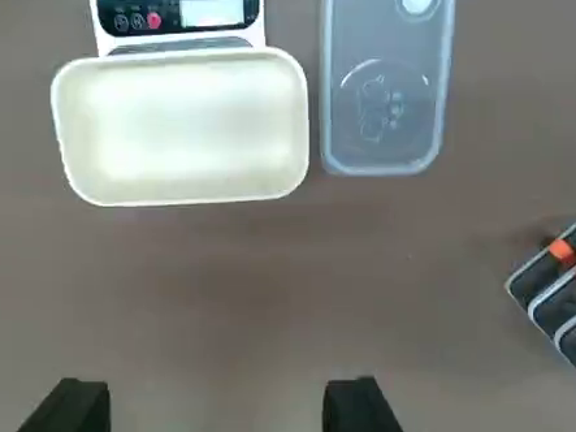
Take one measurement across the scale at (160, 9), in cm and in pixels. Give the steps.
Actual size ≈ 14.8 cm
Edges: (92, 15), (263, 4)
Size in the image = sqrt((263 - 92)^2 + (15 - 4)^2) = 171 px
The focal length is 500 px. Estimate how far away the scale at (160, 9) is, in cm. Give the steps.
Distance from the camera = focal length * actual size / size in the image = 500 * 14.8 / 171 = 43.3 cm
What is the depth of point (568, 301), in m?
0.461
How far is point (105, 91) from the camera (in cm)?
43.6
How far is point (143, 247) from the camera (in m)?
0.537
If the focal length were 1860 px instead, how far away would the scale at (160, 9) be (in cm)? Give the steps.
Distance from the camera = focal length * actual size / size in the image = 1860 * 14.8 / 171 = 161.0 cm
